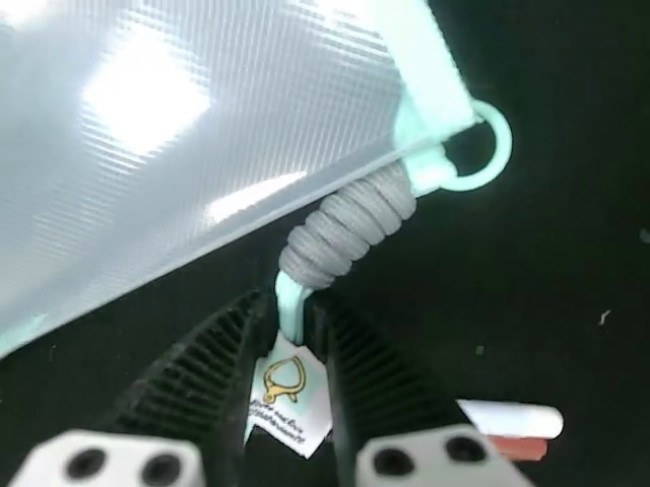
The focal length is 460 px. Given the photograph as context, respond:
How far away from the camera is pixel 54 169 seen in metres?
0.14

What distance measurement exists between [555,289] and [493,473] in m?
0.10

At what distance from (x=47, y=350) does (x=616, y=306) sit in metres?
0.21

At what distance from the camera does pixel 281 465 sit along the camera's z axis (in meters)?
0.20

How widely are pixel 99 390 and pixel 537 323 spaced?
170 millimetres

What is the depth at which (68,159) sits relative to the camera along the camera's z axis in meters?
0.14

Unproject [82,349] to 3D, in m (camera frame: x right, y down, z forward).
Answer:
(-0.096, 0.040, 0.175)

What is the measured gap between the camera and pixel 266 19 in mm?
123

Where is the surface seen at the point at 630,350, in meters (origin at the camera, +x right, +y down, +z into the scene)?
(0.106, 0.038, 0.165)

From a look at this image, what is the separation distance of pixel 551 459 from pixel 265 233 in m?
0.15

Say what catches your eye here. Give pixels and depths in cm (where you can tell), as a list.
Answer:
- white paper tag [279, 397]: 13.0 cm
- grey cord wrap [347, 228]
- marker [508, 420]: 17.3 cm
- mint ring [488, 152]

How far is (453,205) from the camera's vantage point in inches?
5.60

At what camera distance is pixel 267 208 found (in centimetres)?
14.6

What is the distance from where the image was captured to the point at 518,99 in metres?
0.13

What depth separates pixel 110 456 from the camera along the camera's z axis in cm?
7.2
